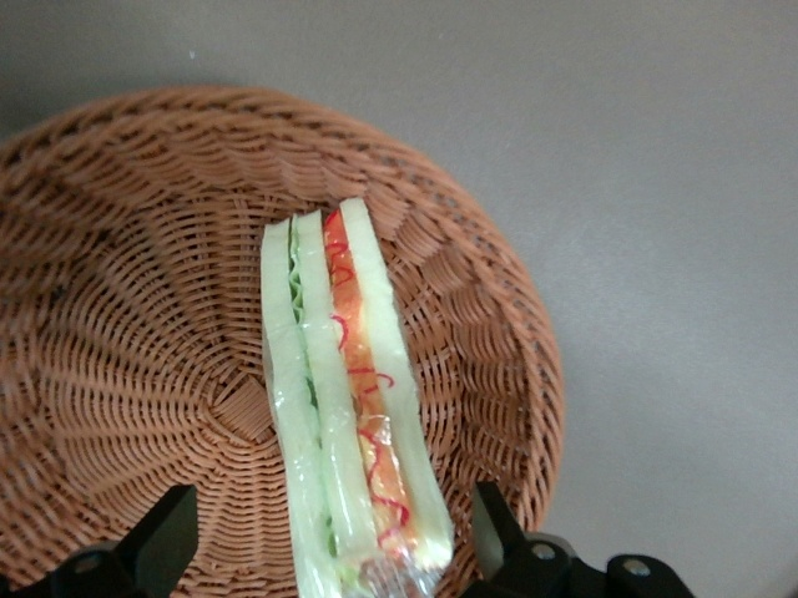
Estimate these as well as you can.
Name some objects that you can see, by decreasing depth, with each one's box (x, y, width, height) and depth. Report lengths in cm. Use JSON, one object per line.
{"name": "brown wicker basket", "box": [0, 87, 564, 509], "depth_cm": 23.0}
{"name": "wrapped sandwich", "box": [261, 199, 192, 399], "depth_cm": 14.7}

